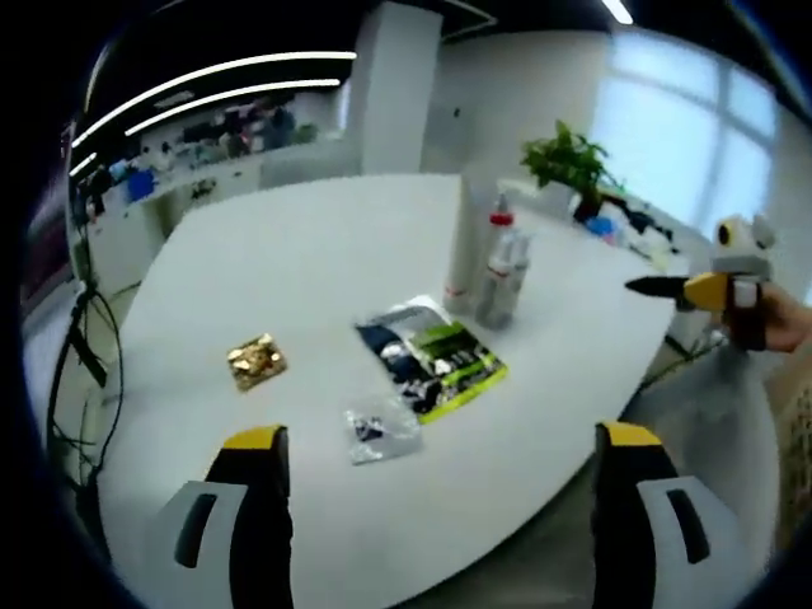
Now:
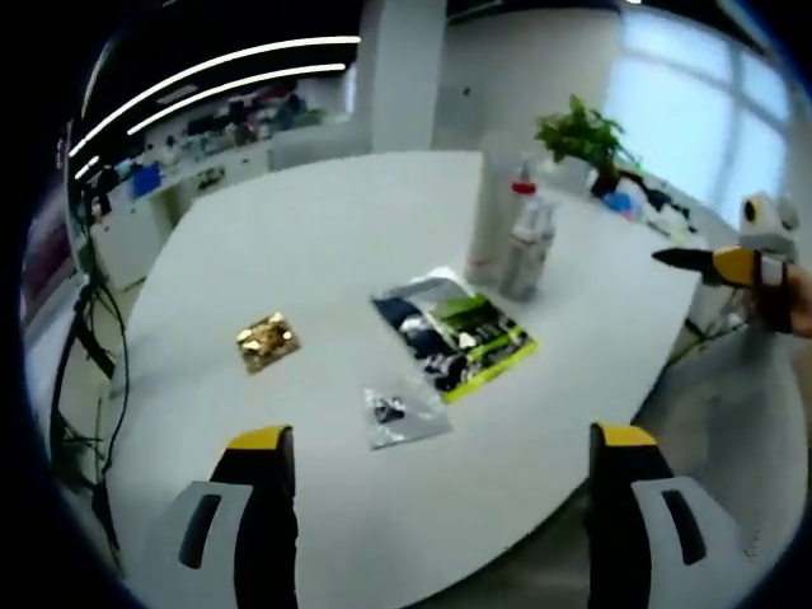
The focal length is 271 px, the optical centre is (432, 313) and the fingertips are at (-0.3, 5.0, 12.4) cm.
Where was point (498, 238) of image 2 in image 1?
[476, 268]
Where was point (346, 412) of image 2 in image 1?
[329, 430]
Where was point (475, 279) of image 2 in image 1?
[454, 307]
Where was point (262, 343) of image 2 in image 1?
[252, 363]
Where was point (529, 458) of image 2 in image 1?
[500, 476]
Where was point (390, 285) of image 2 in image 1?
[373, 313]
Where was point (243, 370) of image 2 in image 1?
[233, 388]
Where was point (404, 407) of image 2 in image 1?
[382, 427]
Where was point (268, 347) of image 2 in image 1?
[258, 367]
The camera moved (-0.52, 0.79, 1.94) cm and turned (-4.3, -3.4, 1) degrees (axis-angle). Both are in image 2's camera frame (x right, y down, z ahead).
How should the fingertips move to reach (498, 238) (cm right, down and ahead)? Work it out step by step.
Same point in image 1: (476, 268)
Lens distortion: small
With the camera's turn undone = (476, 268) rotated by (4.3, 3.4, -1) degrees = (493, 245)
Parallax in y = 245 - 238 = 7 px, too small to triangulate
Estimated depth: about 30.0 cm
Right of the camera: about 7.7 cm
Down from the camera: about -8.7 cm
Offset = (right, down, depth) - fingertips = (7.7, -8.7, 30.0) - (-0.3, 5.0, 12.4) = (8.0, -13.7, 17.6) cm
Is that point where the fingertips would close? no
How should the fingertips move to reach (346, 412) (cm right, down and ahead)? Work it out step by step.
Same point in image 1: (329, 430)
Lens distortion: too large to triangulate
Estimated depth: about 20.2 cm
Right of the camera: about -7.0 cm
Down from the camera: about 8.1 cm
Offset = (right, down, depth) - fingertips = (-7.0, 8.1, 20.2) - (-0.3, 5.0, 12.4) = (-6.7, 3.1, 7.8) cm
Is that point where the fingertips would close? no
